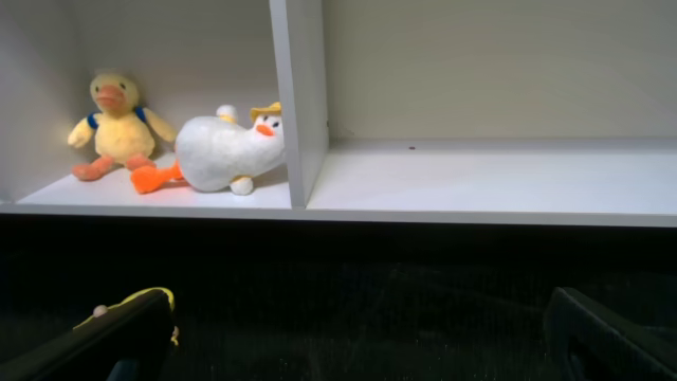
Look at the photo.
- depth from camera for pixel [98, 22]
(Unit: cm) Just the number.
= 42.7
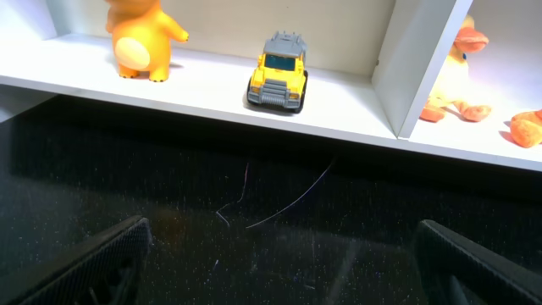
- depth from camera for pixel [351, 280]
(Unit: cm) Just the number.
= 25.0
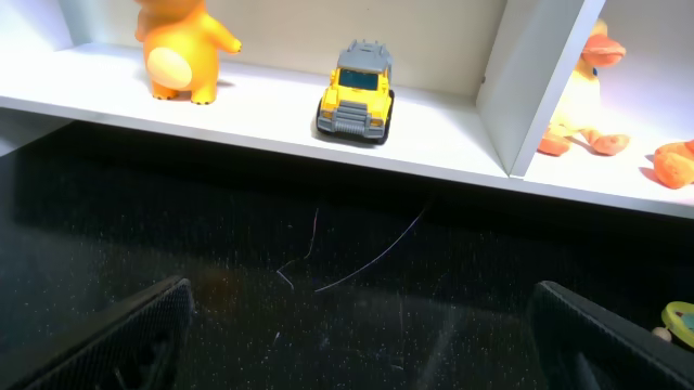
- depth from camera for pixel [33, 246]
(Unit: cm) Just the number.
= 29.7
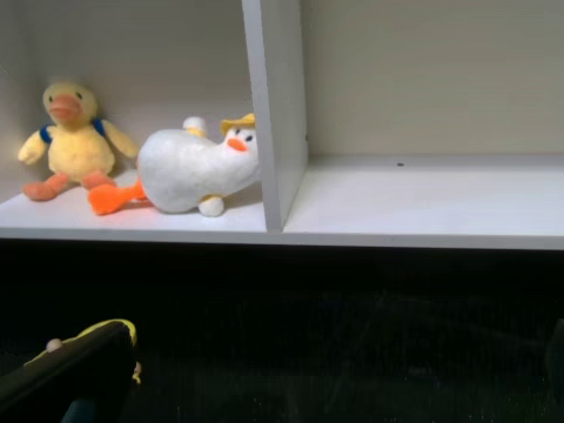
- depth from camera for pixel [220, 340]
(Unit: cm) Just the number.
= 34.3
